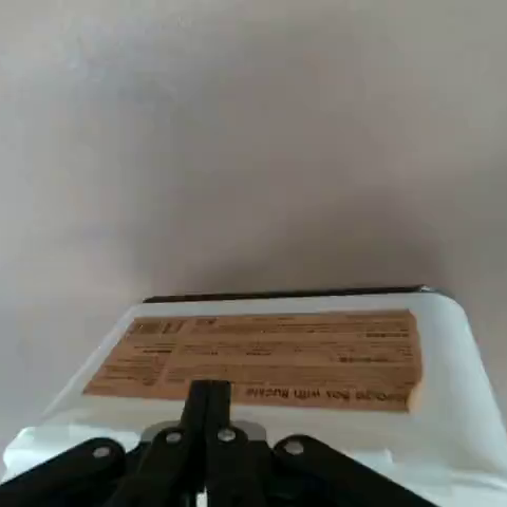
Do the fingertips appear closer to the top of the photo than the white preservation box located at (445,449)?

yes

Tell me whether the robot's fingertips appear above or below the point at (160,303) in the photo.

below

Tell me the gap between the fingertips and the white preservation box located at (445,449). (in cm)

about 7.9 centimeters

